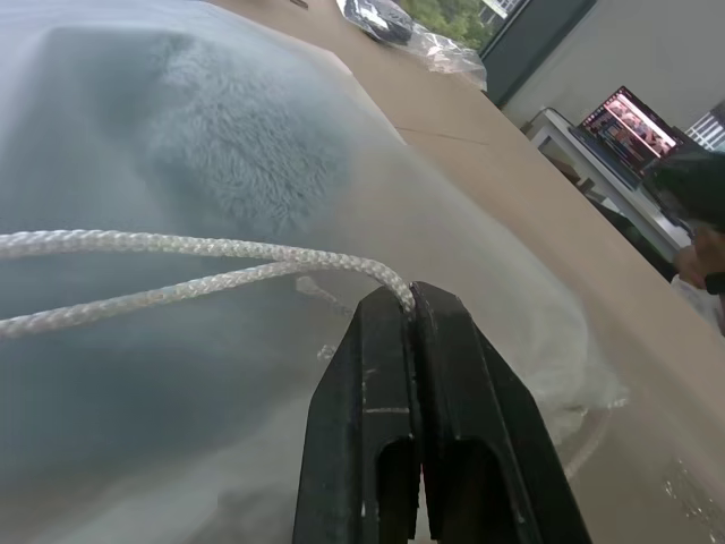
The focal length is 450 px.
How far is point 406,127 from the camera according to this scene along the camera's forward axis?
0.348 metres

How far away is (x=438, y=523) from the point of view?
65 mm

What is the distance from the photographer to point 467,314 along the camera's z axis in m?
0.077

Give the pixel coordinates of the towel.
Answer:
(215, 124)

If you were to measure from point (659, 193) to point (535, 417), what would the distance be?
0.144m

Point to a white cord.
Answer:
(206, 246)

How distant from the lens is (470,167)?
386 millimetres

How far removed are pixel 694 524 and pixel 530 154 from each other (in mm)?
472

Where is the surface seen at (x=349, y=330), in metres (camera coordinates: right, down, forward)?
(-0.002, 0.009, 0.076)

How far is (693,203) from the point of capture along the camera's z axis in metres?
0.163

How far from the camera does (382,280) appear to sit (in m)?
0.091

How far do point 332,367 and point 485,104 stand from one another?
0.640m

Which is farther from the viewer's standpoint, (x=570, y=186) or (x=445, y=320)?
(x=570, y=186)

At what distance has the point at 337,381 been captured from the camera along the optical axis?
0.066 meters

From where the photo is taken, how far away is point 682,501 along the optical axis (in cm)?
23.0

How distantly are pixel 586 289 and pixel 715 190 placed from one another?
0.201 meters

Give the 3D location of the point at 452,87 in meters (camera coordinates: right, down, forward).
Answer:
(0.115, -0.240, 0.561)

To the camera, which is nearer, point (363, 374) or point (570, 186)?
point (363, 374)
